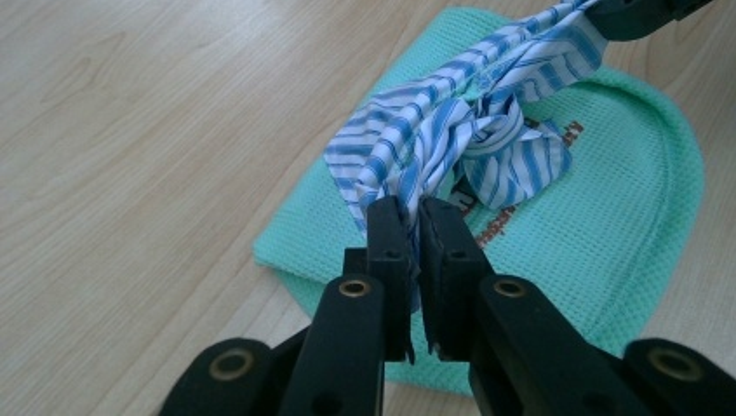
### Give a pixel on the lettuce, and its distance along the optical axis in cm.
I can't tell, because I don't see any lettuce.

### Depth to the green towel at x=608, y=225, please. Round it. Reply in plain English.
I'd estimate 16 centimeters.

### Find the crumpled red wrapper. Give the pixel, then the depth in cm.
I can't spot any crumpled red wrapper.

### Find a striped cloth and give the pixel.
x=451, y=136

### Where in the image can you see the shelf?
I don't see the shelf anywhere in the frame.

